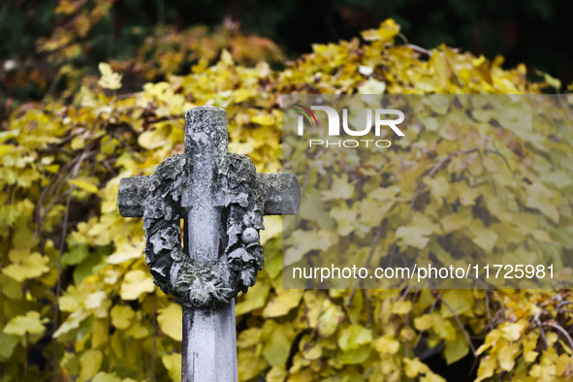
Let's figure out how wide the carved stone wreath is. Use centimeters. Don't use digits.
twenty-four centimetres

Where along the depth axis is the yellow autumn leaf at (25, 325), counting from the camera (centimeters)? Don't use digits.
two hundred centimetres

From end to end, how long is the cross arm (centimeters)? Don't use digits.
thirty-nine centimetres

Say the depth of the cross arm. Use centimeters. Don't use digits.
one hundred fifty-three centimetres

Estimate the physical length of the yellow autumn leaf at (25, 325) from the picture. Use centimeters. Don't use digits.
ten centimetres

